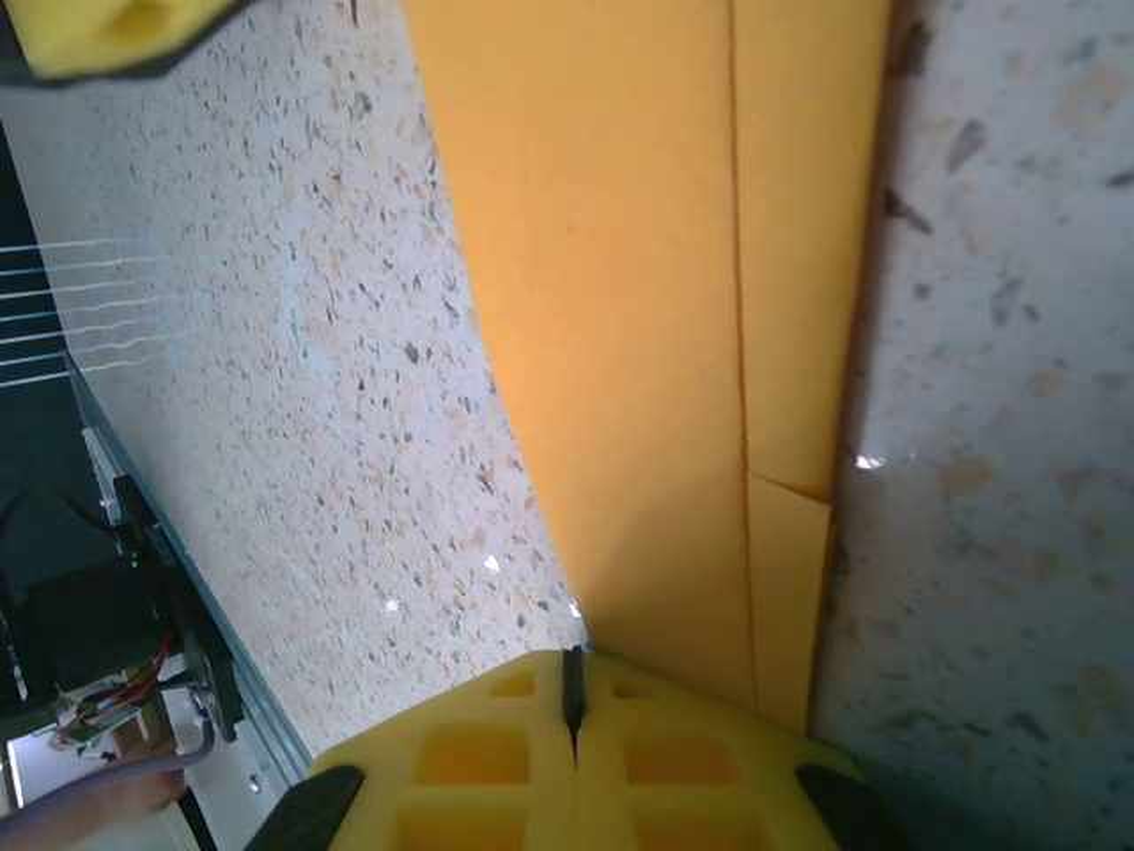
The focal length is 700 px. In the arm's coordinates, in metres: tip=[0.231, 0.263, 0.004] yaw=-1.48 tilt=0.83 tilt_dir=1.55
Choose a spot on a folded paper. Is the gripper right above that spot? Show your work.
Folded paper: at (656, 320)
Going straight down, the gripper lands at: (595, 680)
Offset right in the picture ≈ 0.013 m
Offset up in the picture ≈ 0.052 m
Picture right, in the arm's axes = (cos(yaw), sin(yaw)) = (cos(-1.48), sin(-1.48)) = (0.091, -0.996)
Picture up, in the arm's axes = (-sin(yaw), cos(yaw)) = (0.996, 0.091)
Move = offset right × picture right + offset up × picture up = 0.013 × (0.091, -0.996) + 0.052 × (0.996, 0.091) = (0.053, -0.008) m
Target = tip + move = (0.231, 0.263) + (0.053, -0.008) = (0.284, 0.255) m
Length of the move = √(0.053² + (-0.008)²) = 0.054 m
Lined up (within 0.02 m)? 0.054 ≥ 0.02, so no
